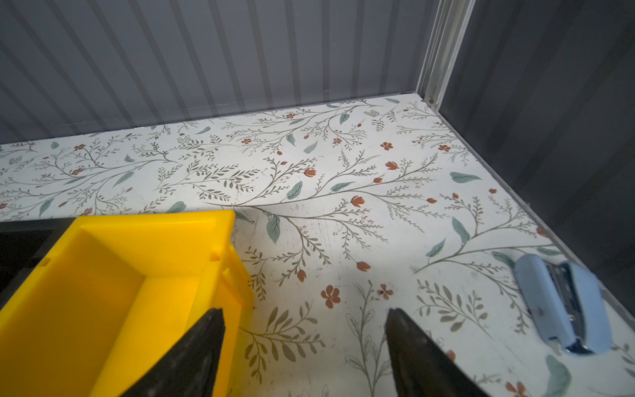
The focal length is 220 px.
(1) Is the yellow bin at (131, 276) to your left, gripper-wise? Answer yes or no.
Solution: yes
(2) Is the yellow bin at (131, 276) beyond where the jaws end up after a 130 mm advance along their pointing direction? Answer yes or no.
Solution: no
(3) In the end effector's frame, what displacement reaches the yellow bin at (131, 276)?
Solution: left 158 mm, down 60 mm, forward 82 mm
